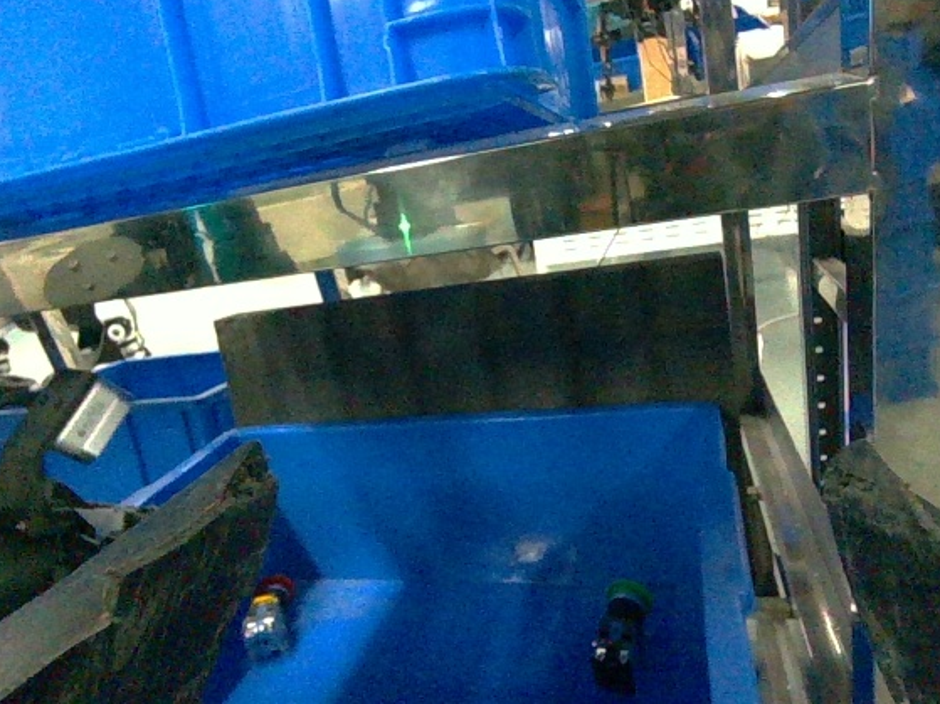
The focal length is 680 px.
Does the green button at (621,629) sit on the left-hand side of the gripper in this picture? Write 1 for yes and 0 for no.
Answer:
0
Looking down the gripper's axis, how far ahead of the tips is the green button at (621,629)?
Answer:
approximately 0.232 metres
